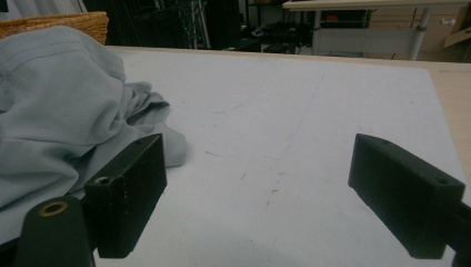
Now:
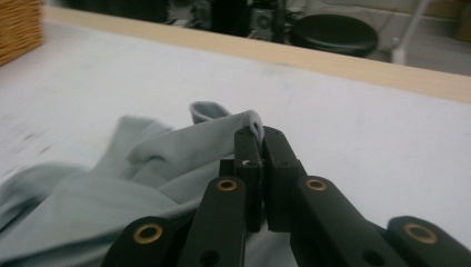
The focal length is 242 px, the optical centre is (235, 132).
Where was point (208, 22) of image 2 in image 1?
hidden
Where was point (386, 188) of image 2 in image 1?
[334, 102]
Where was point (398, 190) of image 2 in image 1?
[343, 102]
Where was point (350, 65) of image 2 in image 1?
[325, 57]
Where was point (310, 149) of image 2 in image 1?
[284, 89]
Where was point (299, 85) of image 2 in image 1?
[282, 64]
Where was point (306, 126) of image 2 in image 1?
[283, 80]
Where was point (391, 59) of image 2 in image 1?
hidden
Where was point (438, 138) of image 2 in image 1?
[379, 81]
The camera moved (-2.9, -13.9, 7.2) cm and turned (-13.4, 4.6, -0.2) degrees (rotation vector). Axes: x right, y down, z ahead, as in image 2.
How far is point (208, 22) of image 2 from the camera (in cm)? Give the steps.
Match in image 1: hidden, so can't triangulate
Depth by eye ≈ 143.9 cm
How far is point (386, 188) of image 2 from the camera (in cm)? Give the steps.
Match in image 1: (334, 102)
Lens distortion: small
With the camera's turn undone = (334, 102) rotated by (13.4, -4.6, 0.2) degrees = (317, 44)
Shift in y = 44 − 188 = -144 px
Pixels from centre = 44 − 132 = -88 px
Depth = (focal length × move down − pixels from centre × move ahead) ÷ shift = (242 × (-13.9) − (-88) × 7.2) ÷ (-144) = (-3363.8 − (-633.6)) ÷ (-144) = -2730.2 ÷ (-144) = 19.0 cm
